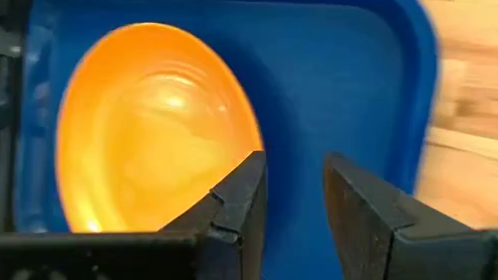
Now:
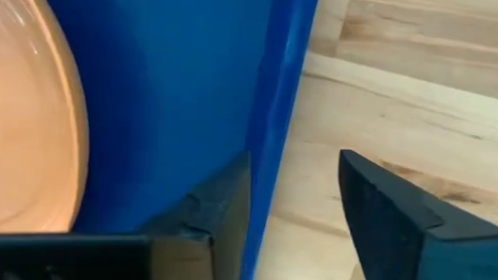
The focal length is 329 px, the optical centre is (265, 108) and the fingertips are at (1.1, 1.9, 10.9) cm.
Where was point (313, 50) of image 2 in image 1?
[432, 125]
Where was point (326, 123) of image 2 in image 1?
[450, 183]
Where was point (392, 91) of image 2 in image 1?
out of view
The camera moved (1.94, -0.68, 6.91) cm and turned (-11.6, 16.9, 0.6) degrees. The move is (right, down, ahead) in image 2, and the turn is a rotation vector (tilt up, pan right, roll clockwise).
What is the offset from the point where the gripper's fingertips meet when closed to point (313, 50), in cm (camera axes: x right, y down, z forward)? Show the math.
Match in image 1: (432, 125)
Lens distortion: small, but the shift is too small to rely on once the turn is undone
Depth by eye: about 15.9 cm
Right of the camera = (x - centre x) * depth / focal length = (313 - 265) * 15.9 / 329 = 2.3 cm
Down from the camera = (y - centre y) * depth / focal length = (50 - 108) * 15.9 / 329 = -2.8 cm
From the fingertips = (right, down, depth) - fingertips = (2.3, -2.8, 15.9) - (1.1, 1.9, 10.9) = (1.2, -4.7, 5.0) cm
Would closing now pinch that exact spot? no
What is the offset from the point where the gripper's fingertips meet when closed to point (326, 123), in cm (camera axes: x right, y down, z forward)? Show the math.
Match in image 1: (450, 183)
Lens distortion: small, but the shift is too small to rely on once the turn is undone
Depth by eye: about 16.7 cm
Right of the camera = (x - centre x) * depth / focal length = (326 - 265) * 16.7 / 329 = 3.1 cm
Down from the camera = (y - centre y) * depth / focal length = (123 - 108) * 16.7 / 329 = 0.8 cm
From the fingertips = (right, down, depth) - fingertips = (3.1, 0.8, 16.7) - (1.1, 1.9, 10.9) = (2.0, -1.1, 5.8) cm
Would closing now pinch that exact spot? no
